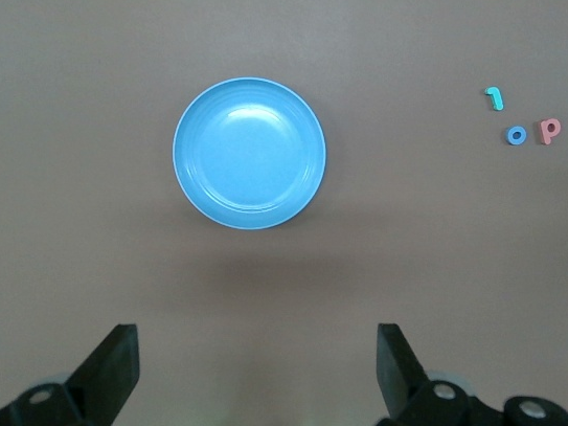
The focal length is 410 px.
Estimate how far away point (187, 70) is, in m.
0.531
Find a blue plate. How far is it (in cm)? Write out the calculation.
Position in the image: (250, 143)
Edges: (195, 99), (302, 206)
Size in pixels = √((302 - 195)² + (206 - 99)²) = 151 px
Physical size ≈ 19.6 cm
Depth = focal length × physical size / size in pixels = 410 × 19.6 / 151 = 53.2 cm
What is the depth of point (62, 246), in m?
0.568
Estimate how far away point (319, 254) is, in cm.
57.0
